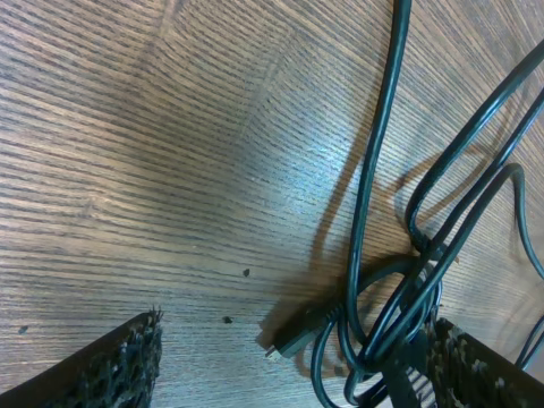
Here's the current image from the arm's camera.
Q1. Which one is more in the foreground, pixel <325, 237> or pixel <8, 277>?
A1. pixel <8, 277>

Q2. Report the depth value at pixel <510, 328>. I need it in mm.
A2. 387

Q3. Would pixel <476, 155> be farther from the viewpoint than pixel <82, 110>? (yes/no)
A3. Yes.

Q4. Is pixel <280, 340> nearer the camera than pixel <147, 170> is? (yes/no)
A4. No.

